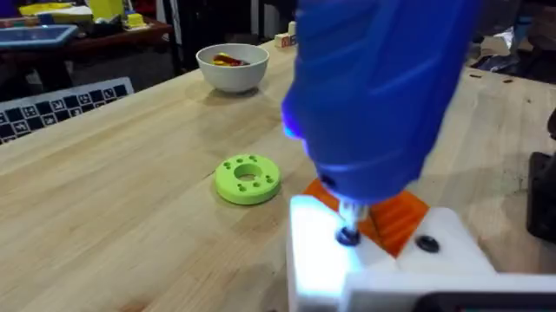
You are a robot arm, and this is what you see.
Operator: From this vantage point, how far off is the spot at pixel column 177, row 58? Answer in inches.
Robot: Around 112.6 inches.
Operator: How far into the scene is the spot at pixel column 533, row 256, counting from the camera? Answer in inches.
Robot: Around 14.0 inches.
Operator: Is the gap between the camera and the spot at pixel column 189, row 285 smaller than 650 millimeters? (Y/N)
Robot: Y.
